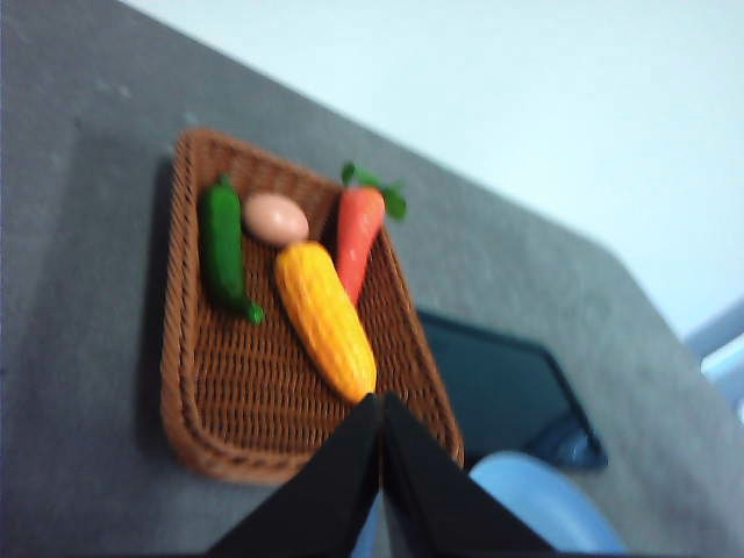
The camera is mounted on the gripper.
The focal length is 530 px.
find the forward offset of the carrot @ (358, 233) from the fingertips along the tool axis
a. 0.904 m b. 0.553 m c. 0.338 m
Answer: c.
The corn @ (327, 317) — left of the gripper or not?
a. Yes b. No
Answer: a.
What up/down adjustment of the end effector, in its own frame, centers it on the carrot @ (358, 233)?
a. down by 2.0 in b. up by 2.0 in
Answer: a.
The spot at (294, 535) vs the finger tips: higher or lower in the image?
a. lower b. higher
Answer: a.
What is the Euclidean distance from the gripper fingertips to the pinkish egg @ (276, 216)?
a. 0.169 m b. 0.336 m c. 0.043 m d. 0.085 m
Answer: b.
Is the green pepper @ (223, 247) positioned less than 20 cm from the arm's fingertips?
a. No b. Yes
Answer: a.
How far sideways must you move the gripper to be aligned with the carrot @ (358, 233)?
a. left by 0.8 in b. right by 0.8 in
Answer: a.
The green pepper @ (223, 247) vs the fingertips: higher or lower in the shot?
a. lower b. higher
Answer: b.
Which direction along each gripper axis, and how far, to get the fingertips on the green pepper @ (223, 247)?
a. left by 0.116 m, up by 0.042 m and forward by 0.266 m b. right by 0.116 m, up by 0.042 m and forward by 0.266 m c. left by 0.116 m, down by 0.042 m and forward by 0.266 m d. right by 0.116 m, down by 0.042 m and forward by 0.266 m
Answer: c.
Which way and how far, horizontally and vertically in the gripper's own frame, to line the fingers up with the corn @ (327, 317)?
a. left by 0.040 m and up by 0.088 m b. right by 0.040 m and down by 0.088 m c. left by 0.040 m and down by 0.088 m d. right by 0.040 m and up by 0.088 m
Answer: c.
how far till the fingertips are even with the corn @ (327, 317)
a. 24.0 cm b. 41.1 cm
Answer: a.
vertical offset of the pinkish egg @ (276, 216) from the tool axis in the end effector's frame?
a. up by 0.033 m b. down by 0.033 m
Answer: b.
